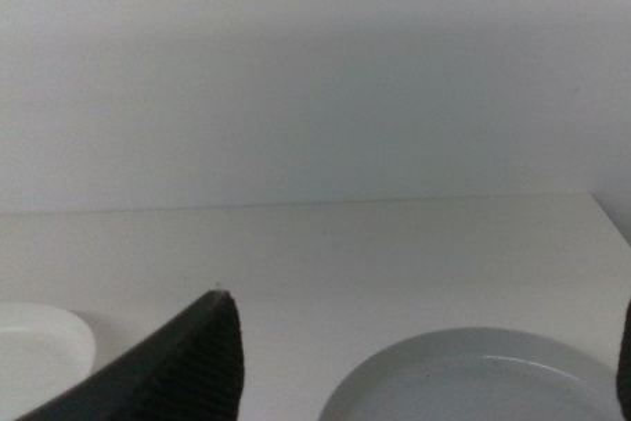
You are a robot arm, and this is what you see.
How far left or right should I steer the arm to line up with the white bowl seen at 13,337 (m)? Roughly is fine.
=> Left by 0.28 m
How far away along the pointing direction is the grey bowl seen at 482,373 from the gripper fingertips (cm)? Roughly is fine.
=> Approx. 23 cm
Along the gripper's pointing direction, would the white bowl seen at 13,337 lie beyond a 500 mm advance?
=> No
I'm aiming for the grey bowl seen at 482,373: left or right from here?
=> Right
